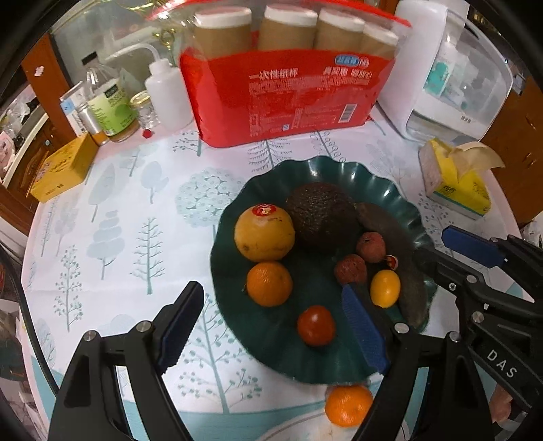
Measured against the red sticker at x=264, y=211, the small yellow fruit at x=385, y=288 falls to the right in the image.
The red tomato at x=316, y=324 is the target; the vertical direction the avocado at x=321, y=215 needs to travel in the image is down.
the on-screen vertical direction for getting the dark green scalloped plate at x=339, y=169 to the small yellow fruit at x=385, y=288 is down
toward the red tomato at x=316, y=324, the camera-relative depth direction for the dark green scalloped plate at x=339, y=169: closer
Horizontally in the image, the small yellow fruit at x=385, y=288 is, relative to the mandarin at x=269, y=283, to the right.
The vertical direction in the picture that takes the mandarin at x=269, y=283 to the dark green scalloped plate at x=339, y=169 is up.
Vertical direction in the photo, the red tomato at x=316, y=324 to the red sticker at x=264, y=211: up.
